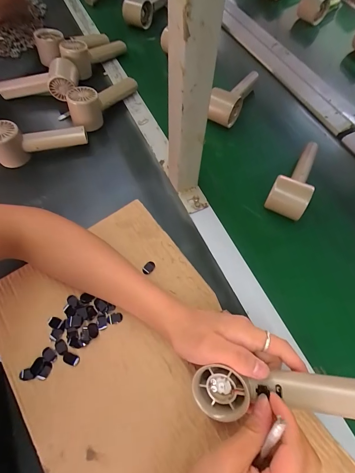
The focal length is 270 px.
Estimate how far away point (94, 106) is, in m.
0.534
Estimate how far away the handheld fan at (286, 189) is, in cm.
45.5
